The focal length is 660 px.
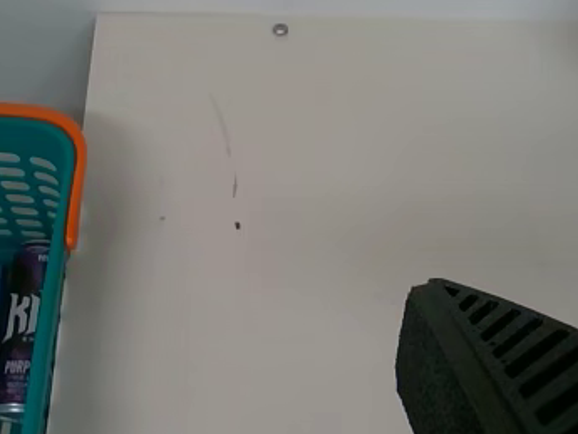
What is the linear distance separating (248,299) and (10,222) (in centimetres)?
25.9

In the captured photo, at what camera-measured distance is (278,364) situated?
453 mm

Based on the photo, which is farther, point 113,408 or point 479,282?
point 479,282

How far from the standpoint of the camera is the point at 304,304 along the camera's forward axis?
47.7cm

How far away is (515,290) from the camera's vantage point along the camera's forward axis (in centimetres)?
50.1

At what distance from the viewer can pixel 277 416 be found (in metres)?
0.435

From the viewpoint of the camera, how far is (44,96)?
2.224 feet

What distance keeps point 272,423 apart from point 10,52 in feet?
1.444

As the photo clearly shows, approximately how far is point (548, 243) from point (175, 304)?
0.943 ft

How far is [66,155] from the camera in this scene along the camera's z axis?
451 mm

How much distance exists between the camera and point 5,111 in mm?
474

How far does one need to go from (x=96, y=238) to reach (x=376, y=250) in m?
0.212

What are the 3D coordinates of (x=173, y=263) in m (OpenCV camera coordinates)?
(-0.087, 0.035, 0.482)

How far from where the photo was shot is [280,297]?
0.477 m

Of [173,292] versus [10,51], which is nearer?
[173,292]

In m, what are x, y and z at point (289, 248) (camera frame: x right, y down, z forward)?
(-0.001, 0.024, 0.498)

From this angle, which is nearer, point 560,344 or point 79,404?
point 560,344
